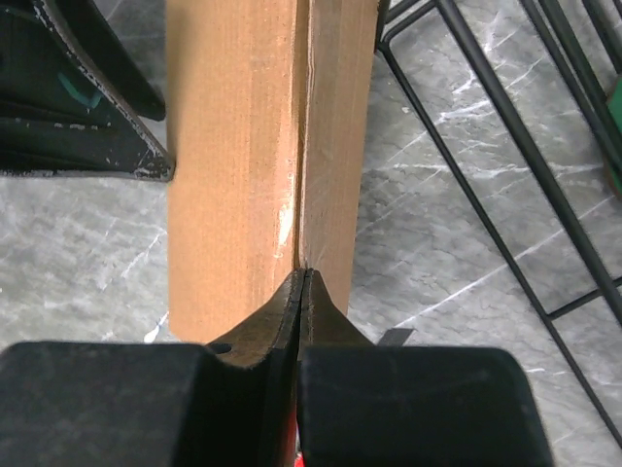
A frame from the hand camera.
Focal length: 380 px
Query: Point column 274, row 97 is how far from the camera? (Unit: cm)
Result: 14.5
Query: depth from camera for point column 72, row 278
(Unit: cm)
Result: 29.4
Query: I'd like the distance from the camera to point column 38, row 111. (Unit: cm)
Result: 15.0
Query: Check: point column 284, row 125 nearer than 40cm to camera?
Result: Yes.
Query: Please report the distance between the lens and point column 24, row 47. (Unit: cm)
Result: 13.7
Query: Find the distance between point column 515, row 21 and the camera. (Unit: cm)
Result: 22.7
